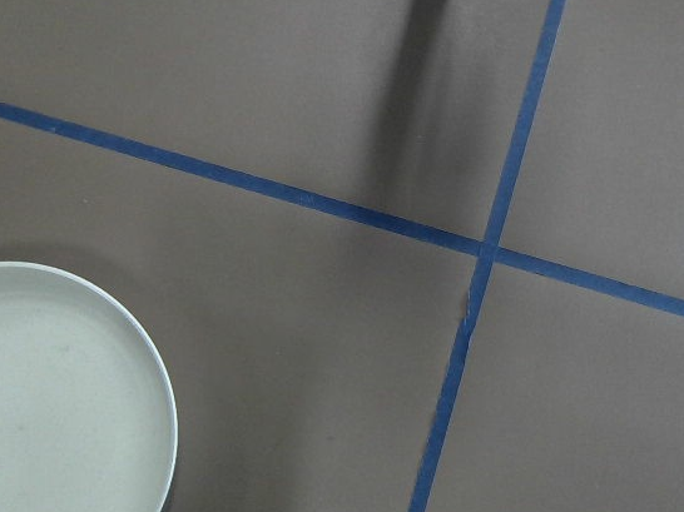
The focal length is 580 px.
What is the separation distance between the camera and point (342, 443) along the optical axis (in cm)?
35.8

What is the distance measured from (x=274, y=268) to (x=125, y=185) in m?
0.109

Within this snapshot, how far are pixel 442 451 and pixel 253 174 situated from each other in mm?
208

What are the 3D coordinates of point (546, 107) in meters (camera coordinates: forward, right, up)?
(0.367, 0.131, 0.096)

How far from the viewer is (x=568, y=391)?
1.169 ft

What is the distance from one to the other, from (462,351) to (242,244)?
0.153 metres

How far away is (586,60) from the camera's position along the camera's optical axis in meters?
0.368

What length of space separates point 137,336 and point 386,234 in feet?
0.536

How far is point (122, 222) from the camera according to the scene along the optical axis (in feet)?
1.214

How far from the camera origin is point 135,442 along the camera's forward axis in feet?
1.172

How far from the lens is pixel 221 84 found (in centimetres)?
37.2

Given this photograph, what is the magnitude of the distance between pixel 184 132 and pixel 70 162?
0.075 m

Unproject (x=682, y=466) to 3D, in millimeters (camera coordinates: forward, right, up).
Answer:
(352, 209, -129)

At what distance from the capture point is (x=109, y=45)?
0.375 meters

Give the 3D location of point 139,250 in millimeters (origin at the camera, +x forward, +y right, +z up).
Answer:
(369, -128, 3)

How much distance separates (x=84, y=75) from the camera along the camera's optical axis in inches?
14.75

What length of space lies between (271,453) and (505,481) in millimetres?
144

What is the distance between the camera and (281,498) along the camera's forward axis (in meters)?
0.357
